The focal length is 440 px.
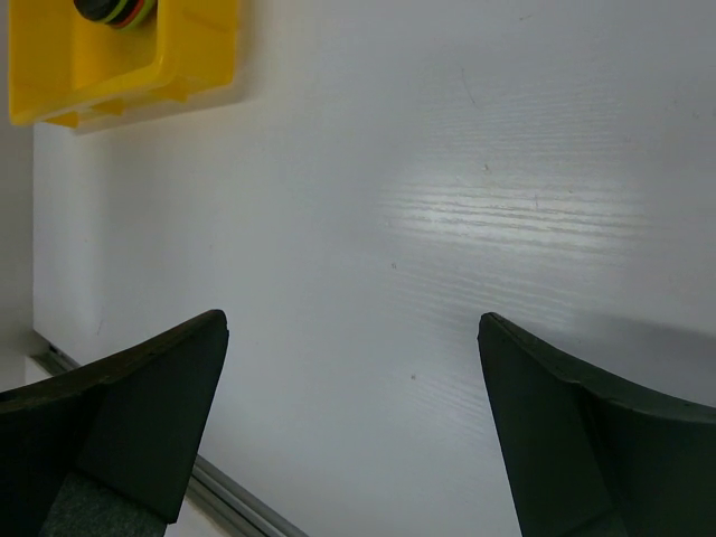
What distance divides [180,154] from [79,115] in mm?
210

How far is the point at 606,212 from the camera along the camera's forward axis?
0.586ft

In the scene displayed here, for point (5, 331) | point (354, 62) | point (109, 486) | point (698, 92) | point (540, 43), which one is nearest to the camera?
point (109, 486)

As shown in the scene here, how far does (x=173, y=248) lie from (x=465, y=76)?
30.1 centimetres

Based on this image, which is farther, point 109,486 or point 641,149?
point 641,149

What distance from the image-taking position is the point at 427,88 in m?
0.230

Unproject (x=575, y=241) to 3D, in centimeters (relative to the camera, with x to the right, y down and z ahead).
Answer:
(8.9, -1.0, 18.6)

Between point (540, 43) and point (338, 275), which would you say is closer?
point (540, 43)

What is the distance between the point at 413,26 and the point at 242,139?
6.23 inches

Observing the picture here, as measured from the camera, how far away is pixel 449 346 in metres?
0.226

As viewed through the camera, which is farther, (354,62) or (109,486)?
(354,62)

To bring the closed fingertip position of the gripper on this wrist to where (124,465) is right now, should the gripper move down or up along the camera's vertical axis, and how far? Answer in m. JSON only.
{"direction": "down", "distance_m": 0.022}

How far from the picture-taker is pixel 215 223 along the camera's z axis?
35.8 cm

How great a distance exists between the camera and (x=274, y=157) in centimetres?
30.9

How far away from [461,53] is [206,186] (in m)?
0.237

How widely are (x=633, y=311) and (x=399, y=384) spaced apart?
0.124 metres

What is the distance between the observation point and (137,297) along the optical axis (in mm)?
451

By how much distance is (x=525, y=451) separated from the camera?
105 mm

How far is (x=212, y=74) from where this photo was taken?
32.0 centimetres

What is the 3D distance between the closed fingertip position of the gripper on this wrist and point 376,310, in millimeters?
107

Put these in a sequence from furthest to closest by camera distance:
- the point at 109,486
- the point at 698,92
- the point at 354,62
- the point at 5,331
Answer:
the point at 5,331
the point at 354,62
the point at 698,92
the point at 109,486

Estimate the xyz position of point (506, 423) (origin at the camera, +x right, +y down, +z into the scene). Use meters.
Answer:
(0.038, 0.043, 0.120)

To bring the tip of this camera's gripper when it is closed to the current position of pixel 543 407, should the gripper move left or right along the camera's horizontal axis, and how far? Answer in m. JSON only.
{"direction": "right", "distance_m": 0.044}

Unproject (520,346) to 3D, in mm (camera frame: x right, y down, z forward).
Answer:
(38, 20, 109)

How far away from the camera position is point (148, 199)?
16.93 inches

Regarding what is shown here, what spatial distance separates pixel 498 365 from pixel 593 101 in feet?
0.408

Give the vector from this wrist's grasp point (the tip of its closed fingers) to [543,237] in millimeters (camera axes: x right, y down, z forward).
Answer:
(84, -31, 46)
